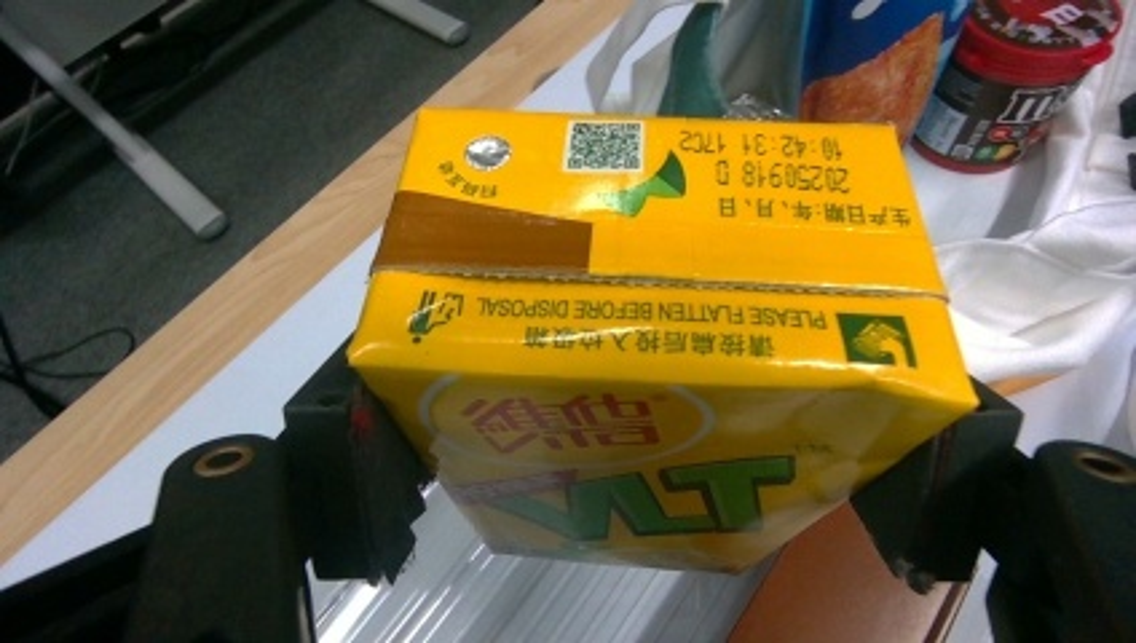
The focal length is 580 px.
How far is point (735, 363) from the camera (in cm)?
6.6
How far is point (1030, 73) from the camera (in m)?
0.260
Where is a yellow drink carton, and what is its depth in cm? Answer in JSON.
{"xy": [657, 352], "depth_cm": 6.7}
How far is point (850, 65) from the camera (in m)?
0.216
